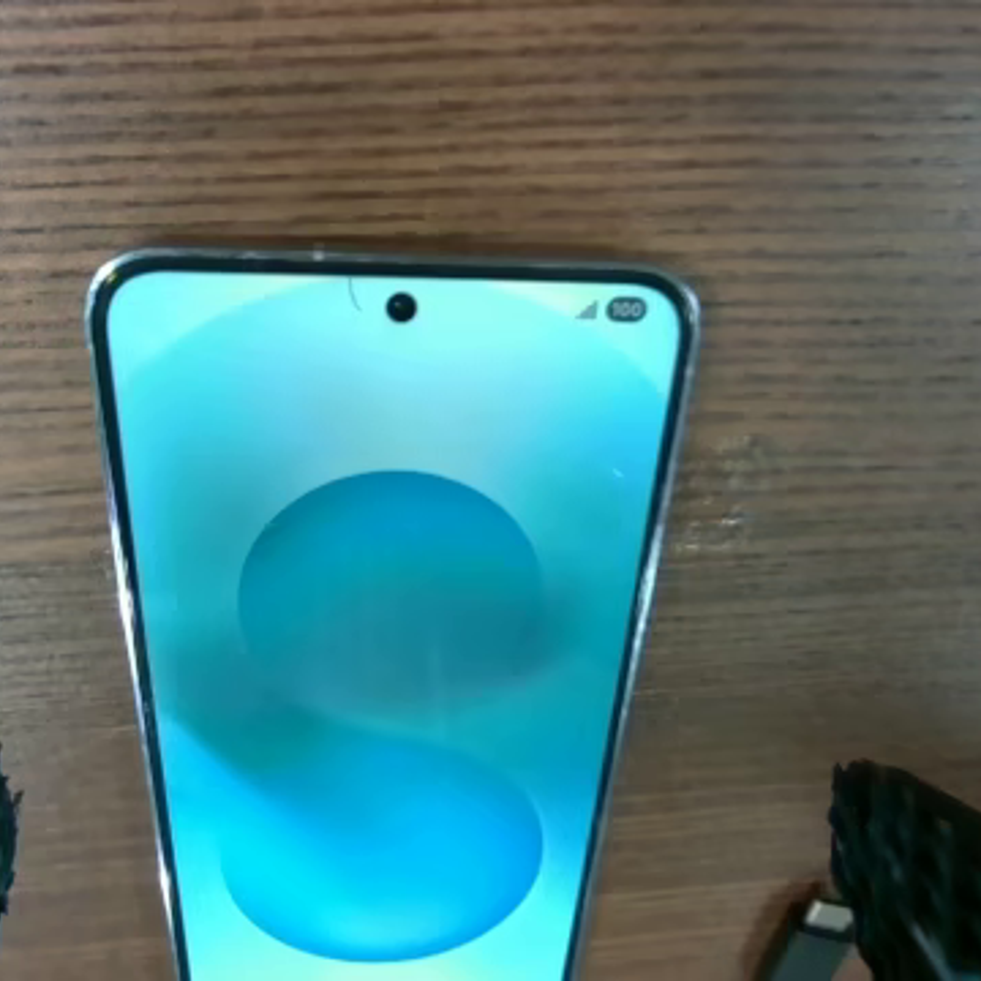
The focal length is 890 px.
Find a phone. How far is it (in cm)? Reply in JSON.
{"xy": [393, 421], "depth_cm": 10.9}
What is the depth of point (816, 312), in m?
0.12
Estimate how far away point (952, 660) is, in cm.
14.8
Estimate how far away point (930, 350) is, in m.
0.12
